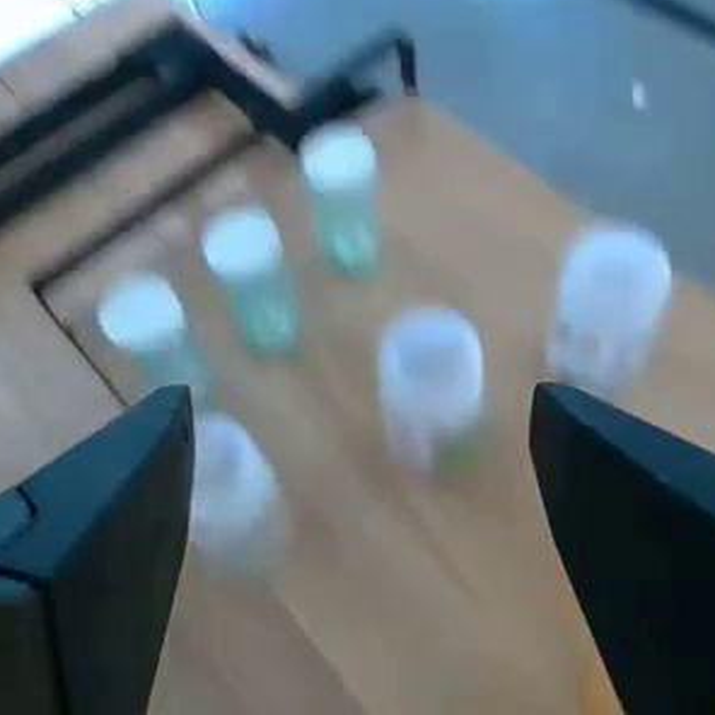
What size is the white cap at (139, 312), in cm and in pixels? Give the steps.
Actual size ≈ 2.6 cm
Edge pixels: (104, 330), (175, 294)
Apparent size = √((175 − 104)² + (330 − 294)²) = 80 px
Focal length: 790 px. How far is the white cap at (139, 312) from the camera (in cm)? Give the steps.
Distance = focal length × actual size / apparent size = 790 × 2.6 / 80 = 25.7 cm
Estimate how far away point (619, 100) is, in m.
1.635
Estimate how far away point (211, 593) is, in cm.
33.7
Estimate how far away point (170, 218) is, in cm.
55.0
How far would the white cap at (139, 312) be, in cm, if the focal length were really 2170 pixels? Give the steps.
Distance = focal length × actual size / apparent size = 2170 × 2.6 / 80 = 70.5 cm
